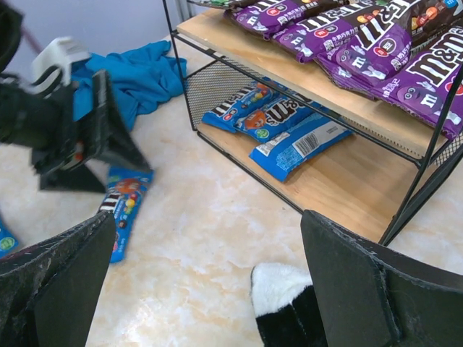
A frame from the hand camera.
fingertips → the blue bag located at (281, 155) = 25.2 cm.
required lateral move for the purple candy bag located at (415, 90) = Right.
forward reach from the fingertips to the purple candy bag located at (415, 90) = 9.6 cm.
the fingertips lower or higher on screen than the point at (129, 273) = Higher.
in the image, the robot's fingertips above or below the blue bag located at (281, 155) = Below.
